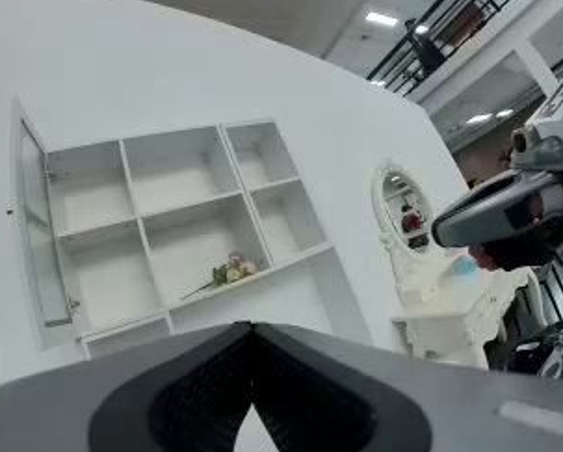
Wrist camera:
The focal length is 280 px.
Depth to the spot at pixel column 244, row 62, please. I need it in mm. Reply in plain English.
The camera is separated from the spot at pixel column 244, row 62 by 1574 mm.

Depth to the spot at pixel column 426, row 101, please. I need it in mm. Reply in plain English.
The camera is separated from the spot at pixel column 426, row 101 by 4081 mm.

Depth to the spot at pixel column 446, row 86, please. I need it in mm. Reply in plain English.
The camera is separated from the spot at pixel column 446, row 86 by 3695 mm.

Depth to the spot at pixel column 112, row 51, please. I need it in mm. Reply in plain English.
The camera is separated from the spot at pixel column 112, row 51 by 1176 mm.

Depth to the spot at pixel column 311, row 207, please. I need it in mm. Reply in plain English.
The camera is separated from the spot at pixel column 311, row 207 by 1178 mm.

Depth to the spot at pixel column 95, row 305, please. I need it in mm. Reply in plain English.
The camera is separated from the spot at pixel column 95, row 305 by 903 mm.

